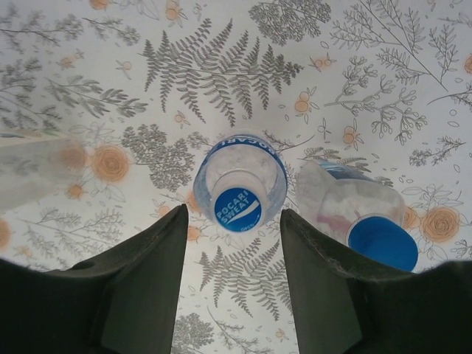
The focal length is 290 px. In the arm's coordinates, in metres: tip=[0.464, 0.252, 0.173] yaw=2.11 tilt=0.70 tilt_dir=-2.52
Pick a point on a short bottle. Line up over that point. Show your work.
Short bottle: pixel (339, 203)
Going straight down, the gripper lands at: (234, 213)
Offset right in the image ≈ 0.063 m
Offset up in the image ≈ -0.003 m
Image right, in the arm's axes = (cos(yaw), sin(yaw)) = (cos(2.11), sin(2.11)) = (-0.513, 0.858)
Image up, in the arm's axes = (-sin(yaw), cos(yaw)) = (-0.858, -0.513)
Move = offset right × image right + offset up × image up = 0.063 × (-0.513, 0.858) + (-0.003) × (-0.858, -0.513) = (-0.030, 0.056) m
Goal = tip + move = (0.464, 0.252) + (-0.030, 0.056) = (0.434, 0.308) m
Distance to move = √((-0.030)² + 0.056²) = 0.064 m
Lined up before moving (within 0.02 m)? 0.064 ≥ 0.02, so no
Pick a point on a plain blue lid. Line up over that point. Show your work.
Plain blue lid: pixel (383, 243)
Going straight down, the gripper lands at: (234, 213)
Offset right in the image ≈ 0.077 m
Offset up in the image ≈ -0.014 m
Image right, in the arm's axes = (cos(yaw), sin(yaw)) = (cos(2.11), sin(2.11)) = (-0.513, 0.858)
Image up, in the arm's axes = (-sin(yaw), cos(yaw)) = (-0.858, -0.513)
Move = offset right × image right + offset up × image up = 0.077 × (-0.513, 0.858) + (-0.014) × (-0.858, -0.513) = (-0.027, 0.073) m
Goal = tip + move = (0.464, 0.252) + (-0.027, 0.073) = (0.437, 0.325) m
Distance to move = √((-0.027)² + 0.073²) = 0.078 m
Lined up before moving (within 0.02 m)? 0.078 ≥ 0.02, so no
